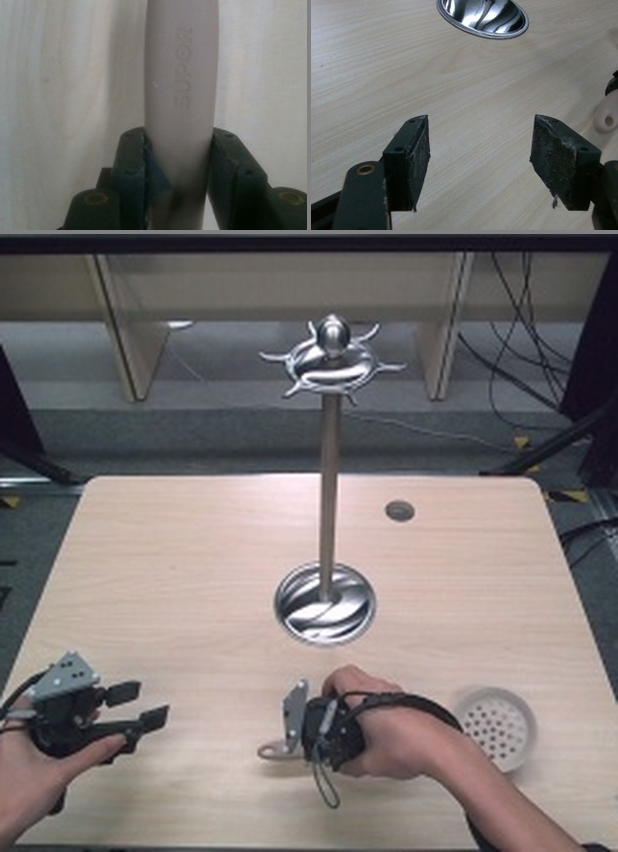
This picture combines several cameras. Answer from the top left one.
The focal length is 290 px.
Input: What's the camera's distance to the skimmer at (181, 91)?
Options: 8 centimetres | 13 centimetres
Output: 8 centimetres
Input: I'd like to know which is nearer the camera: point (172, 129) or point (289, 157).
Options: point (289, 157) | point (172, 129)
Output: point (172, 129)
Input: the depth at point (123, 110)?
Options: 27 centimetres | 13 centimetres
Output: 13 centimetres
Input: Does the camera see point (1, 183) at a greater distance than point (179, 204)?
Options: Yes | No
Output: Yes
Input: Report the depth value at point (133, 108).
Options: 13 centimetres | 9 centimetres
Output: 13 centimetres
